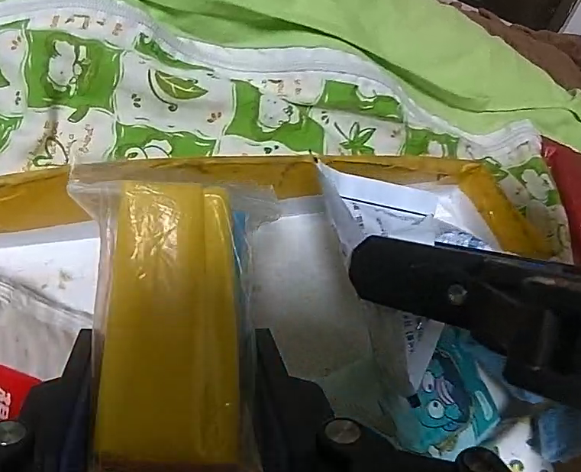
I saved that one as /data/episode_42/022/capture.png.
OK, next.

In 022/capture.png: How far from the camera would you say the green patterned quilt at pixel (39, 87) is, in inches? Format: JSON {"value_in": 6.9}
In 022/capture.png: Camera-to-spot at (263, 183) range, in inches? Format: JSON {"value_in": 6.9}
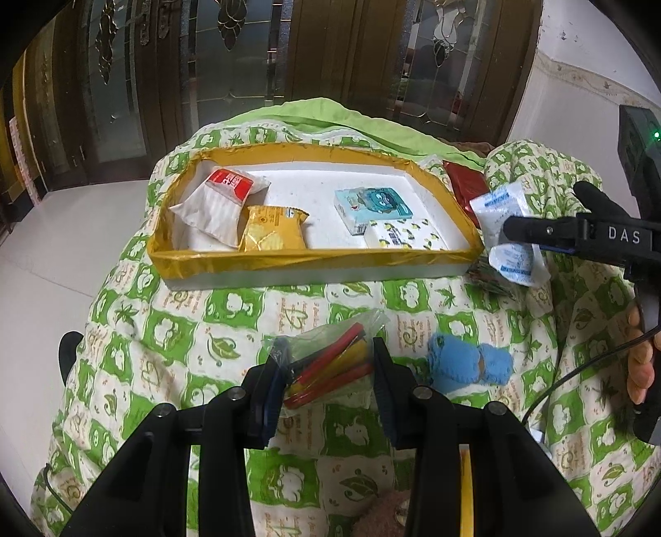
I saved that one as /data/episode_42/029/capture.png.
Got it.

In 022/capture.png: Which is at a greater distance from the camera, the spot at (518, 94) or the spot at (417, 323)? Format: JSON {"value": "spot at (518, 94)"}
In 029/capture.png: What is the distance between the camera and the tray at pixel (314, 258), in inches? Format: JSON {"value_in": 6.8}
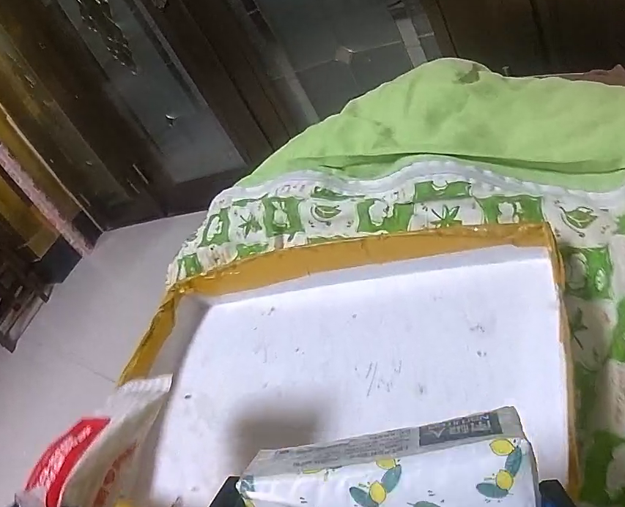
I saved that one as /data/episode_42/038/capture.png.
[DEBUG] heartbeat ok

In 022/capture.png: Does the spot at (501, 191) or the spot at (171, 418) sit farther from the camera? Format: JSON {"value": "spot at (501, 191)"}
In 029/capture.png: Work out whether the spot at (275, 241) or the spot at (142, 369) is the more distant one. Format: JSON {"value": "spot at (275, 241)"}
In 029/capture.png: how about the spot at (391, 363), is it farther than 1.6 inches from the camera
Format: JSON {"value": true}
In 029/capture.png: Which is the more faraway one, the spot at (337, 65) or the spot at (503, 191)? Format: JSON {"value": "spot at (337, 65)"}
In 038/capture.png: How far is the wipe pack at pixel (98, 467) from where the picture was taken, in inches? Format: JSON {"value_in": 6.9}
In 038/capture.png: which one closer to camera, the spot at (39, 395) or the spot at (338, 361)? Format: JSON {"value": "spot at (338, 361)"}
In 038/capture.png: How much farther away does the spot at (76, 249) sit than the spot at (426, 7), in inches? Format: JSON {"value_in": 63.3}
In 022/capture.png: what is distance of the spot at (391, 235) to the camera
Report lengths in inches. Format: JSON {"value_in": 6.4}
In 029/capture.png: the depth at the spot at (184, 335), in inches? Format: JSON {"value_in": 6.4}
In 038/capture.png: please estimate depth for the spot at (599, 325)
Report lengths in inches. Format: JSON {"value_in": 8.2}
